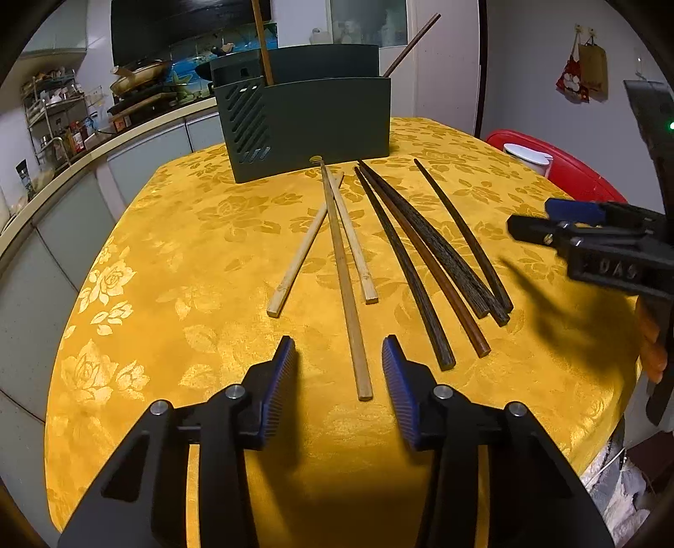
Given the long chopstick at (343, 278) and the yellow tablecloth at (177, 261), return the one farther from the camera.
The yellow tablecloth, by depth.
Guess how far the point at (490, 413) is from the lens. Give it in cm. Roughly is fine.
It's 7 cm away.
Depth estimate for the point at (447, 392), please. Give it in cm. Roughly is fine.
Looks like 8 cm.
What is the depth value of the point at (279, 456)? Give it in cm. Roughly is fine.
9 cm, roughly.
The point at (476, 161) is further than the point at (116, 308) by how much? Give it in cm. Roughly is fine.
It's 16 cm deeper.
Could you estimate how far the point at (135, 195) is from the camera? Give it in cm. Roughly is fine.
It's roughly 77 cm from the lens.
